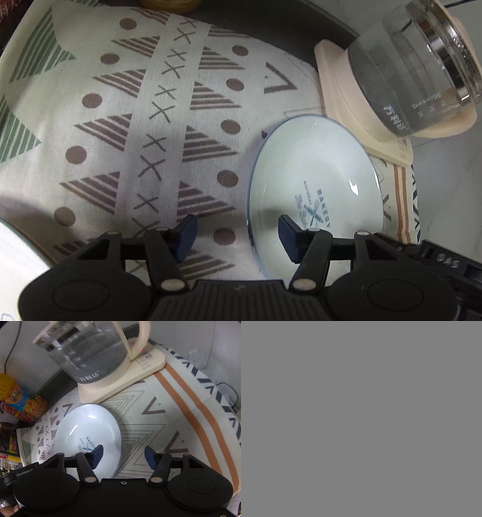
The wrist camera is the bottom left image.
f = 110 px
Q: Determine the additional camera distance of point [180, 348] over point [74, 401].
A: 14.4 centimeters.
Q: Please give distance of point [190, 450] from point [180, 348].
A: 52.3 centimeters.
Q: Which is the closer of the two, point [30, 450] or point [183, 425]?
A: Point [183, 425].
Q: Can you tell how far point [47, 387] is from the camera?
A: 31.8 centimeters.
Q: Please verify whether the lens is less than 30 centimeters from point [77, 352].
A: Yes.
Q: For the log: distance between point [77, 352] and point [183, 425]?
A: 20.7 centimeters.
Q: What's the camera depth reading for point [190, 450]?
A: 15.4 centimeters.
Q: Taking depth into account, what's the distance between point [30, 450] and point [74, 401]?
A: 26.6 centimeters.
